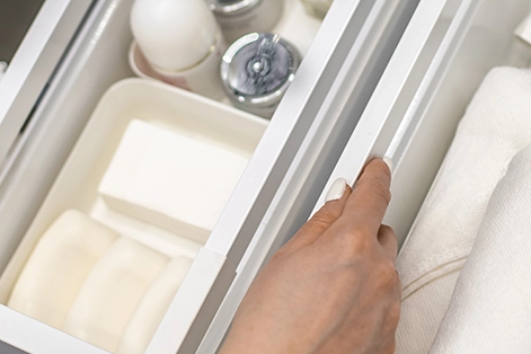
Which object, pixel [272, 309] or the cotton pad stack near [97, 284], has more distance to the camera? Answer in a sentence. -> The cotton pad stack near [97, 284] lies farther out.
Can you tell if pixel [90, 120] is more than 2 m away from the camera? -> no
checking depth order, pixel [2, 262] or pixel [361, 293] nearer the camera? Answer in a sentence. -> Pixel [361, 293] is the nearer one.
Length of the straight line joining pixel [2, 262] and the cotton pad stack near [97, 284]? Tell me briefly. -> Just about 0.066 m.
